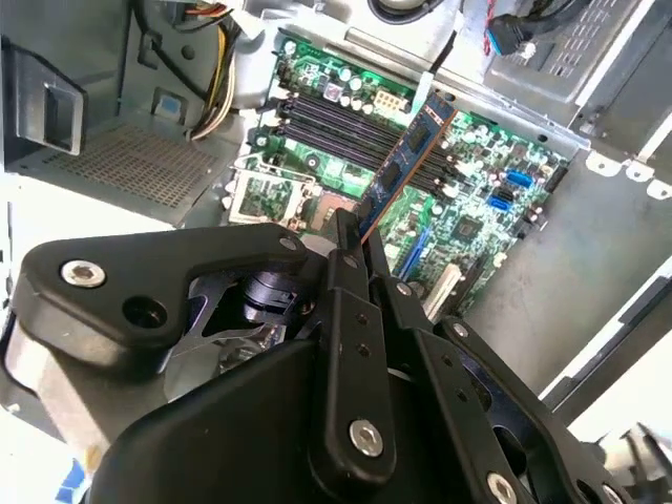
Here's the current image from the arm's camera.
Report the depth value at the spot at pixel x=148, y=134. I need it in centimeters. The depth is 27.9 centimeters.
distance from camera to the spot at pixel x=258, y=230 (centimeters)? 11.3 centimeters, roughly.
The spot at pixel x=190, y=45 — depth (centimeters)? Approximately 30.5 centimeters.
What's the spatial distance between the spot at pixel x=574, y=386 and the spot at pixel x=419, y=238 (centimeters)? I get 17.0 centimeters.
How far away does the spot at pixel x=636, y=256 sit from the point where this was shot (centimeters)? Close to 25.1 centimeters.
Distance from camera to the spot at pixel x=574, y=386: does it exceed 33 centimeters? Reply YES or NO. NO
